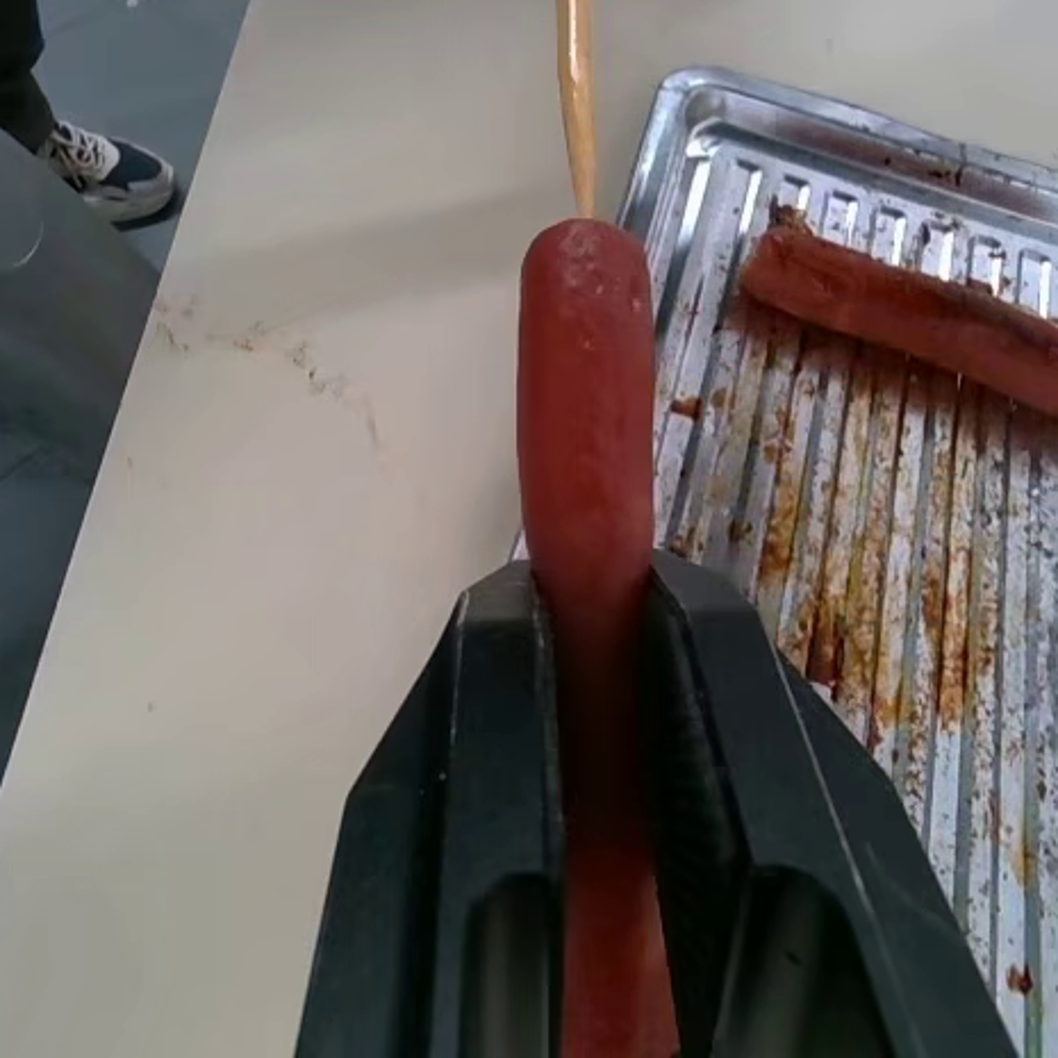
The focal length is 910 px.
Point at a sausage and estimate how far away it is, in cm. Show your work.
Position in the image: (959, 328)
Edges: (942, 368), (975, 288)
Size in the image = sqrt((975 - 942)^2 + (368 - 288)^2) = 87 px
Physical size: about 1.8 cm
Distance = focal length * physical size / size in the image = 910 * 1.8 / 87 = 18.8 cm
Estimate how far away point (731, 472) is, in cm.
19.5
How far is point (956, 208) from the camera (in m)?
0.23
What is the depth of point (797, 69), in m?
0.26
